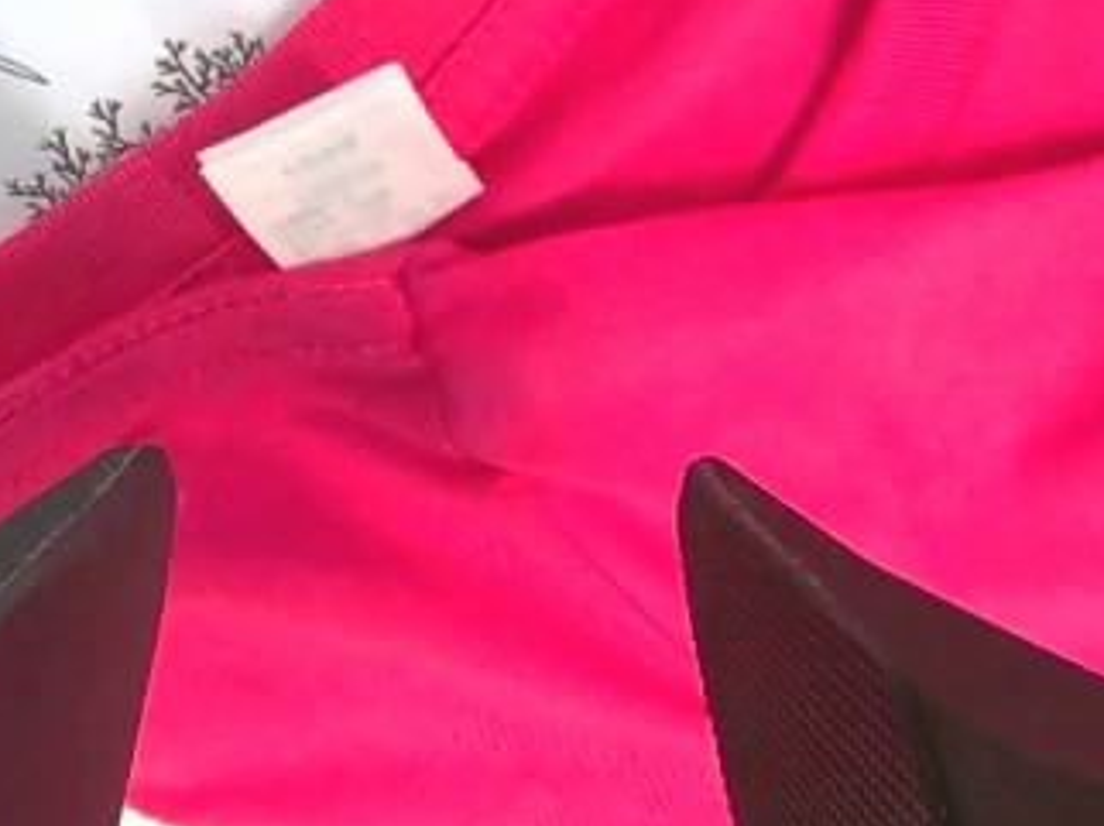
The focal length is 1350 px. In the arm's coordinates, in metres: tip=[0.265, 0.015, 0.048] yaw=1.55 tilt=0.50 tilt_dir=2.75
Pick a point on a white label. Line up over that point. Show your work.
White label: pixel (341, 169)
Spot straight below the gripper: (372, 370)
Error right in the picture ≈ -0.004 m
Error up in the picture ≈ 0.028 m
Picture right, in the arm's axes = (cos(yaw), sin(yaw)) = (cos(1.55), sin(1.55)) = (0.021, 1.000)
Picture up, in the arm's axes = (-sin(yaw), cos(yaw)) = (-1.000, 0.021)
Move = error right × picture right + error up × picture up = -0.004 × (0.021, 1.000) + 0.028 × (-1.000, 0.021) = (-0.028, -0.003) m
Target = tip + move = (0.265, 0.015) + (-0.028, -0.003) = (0.237, 0.012) m
Length of the move = √((-0.028)² + (-0.003)²) = 0.028 m
Lined up to begin with (within 0.02 m)? 0.028 ≥ 0.02, so no
